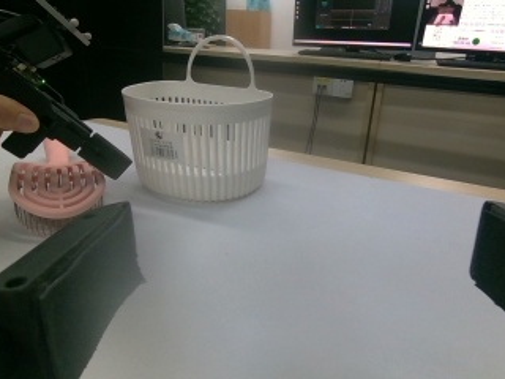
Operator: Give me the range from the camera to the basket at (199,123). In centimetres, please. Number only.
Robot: 30.8
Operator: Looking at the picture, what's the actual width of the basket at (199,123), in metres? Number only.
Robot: 0.145
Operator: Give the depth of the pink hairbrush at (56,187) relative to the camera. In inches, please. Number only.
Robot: 11.5
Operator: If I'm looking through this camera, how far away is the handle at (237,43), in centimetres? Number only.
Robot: 37.9
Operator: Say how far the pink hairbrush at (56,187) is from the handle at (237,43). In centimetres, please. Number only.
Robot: 23.4
